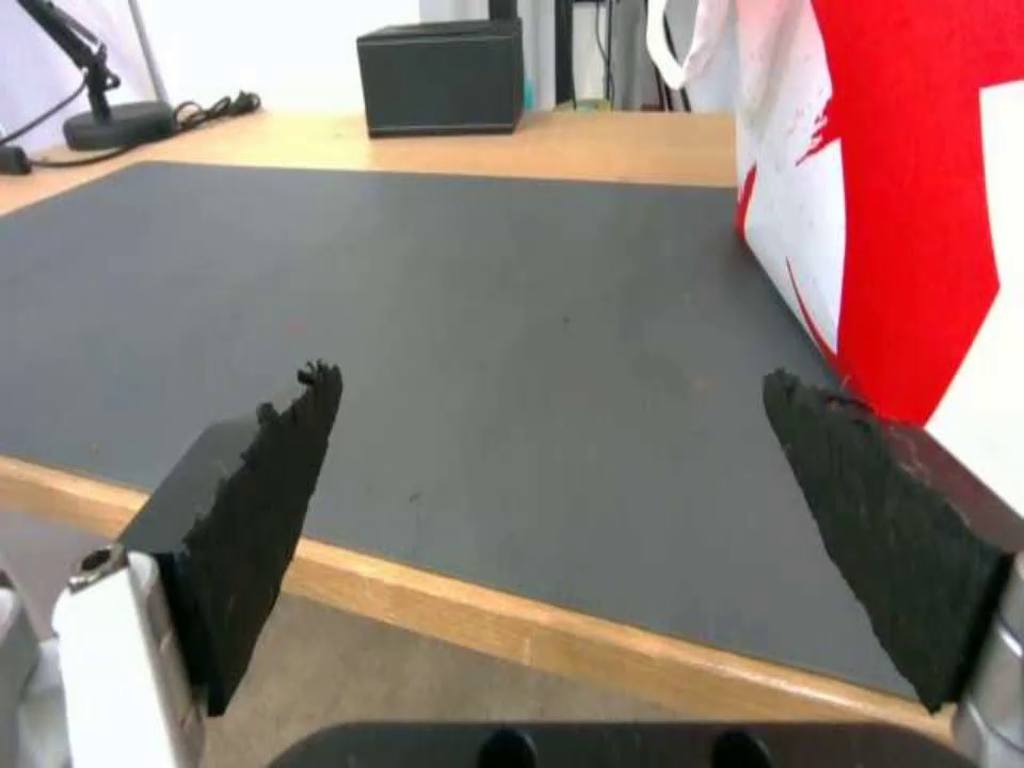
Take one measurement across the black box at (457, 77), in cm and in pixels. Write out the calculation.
True size: about 21.1 cm
Opposite edges: (362, 83), (523, 74)
Apparent size = sqrt((523 - 362)^2 + (83 - 74)^2) = 161 px
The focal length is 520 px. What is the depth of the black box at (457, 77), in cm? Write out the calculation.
Distance = focal length * true size / apparent size = 520 * 21.1 / 161 = 68.1 cm
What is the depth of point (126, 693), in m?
0.064
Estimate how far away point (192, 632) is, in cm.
8.2
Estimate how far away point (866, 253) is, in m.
0.232
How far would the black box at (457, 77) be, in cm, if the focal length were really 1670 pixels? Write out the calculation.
Distance = focal length * true size / apparent size = 1670 * 21.1 / 161 = 218.9 cm
